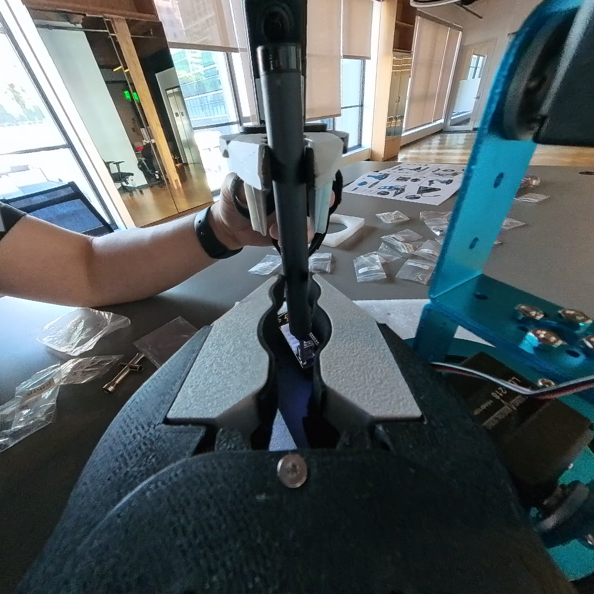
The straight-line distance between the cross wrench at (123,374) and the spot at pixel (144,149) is 296.7 cm.
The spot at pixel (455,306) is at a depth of 7.5 cm.
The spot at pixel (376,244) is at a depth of 44.0 cm.
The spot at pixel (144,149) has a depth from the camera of 243.5 cm.
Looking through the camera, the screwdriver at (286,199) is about 12.3 cm away.
